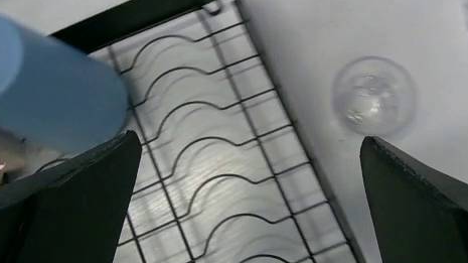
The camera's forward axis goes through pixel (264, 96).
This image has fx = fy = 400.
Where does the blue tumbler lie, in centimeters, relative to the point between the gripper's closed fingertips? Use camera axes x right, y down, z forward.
(-14.0, -2.9, 7.6)
